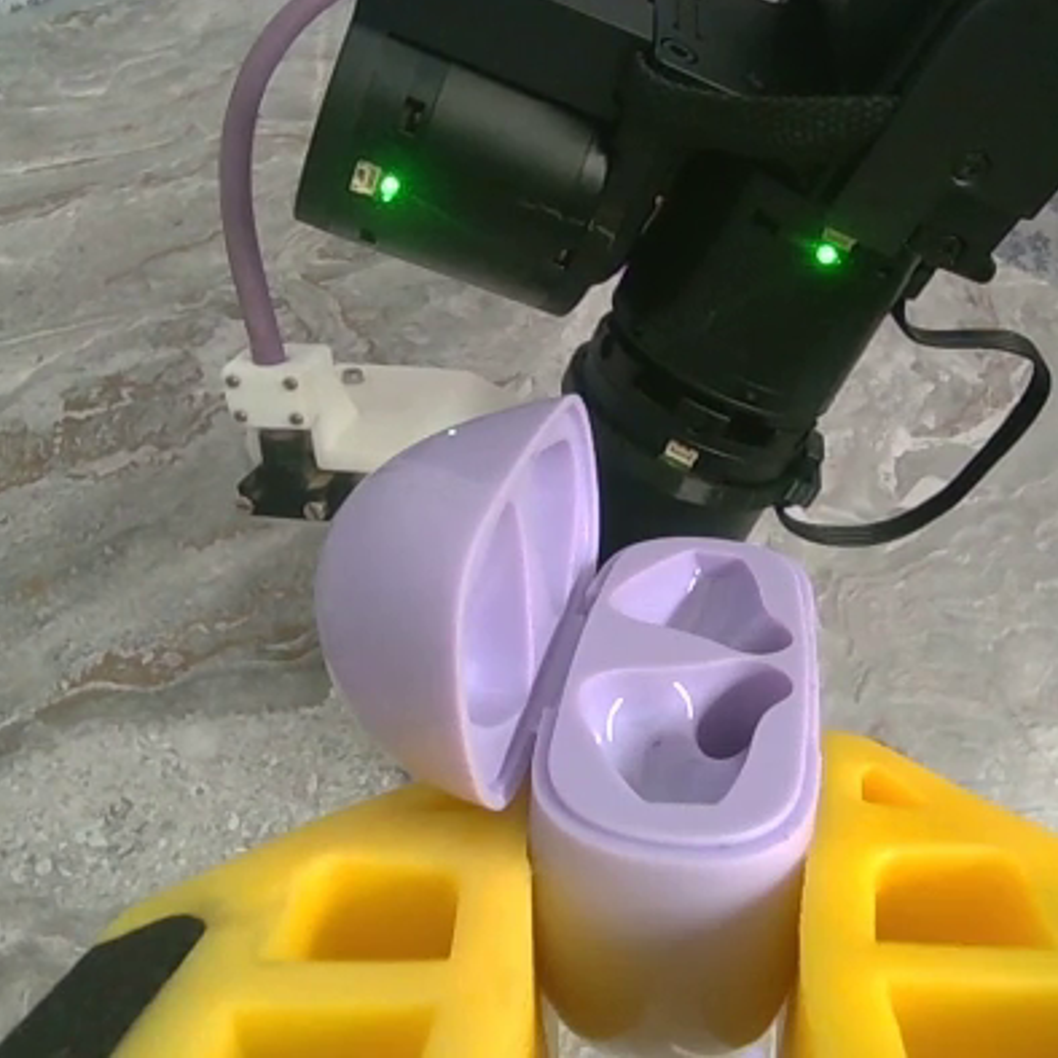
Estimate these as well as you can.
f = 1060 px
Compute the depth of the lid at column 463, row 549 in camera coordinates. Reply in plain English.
7.2 cm, roughly.
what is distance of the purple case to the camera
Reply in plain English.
Roughly 7.8 cm.
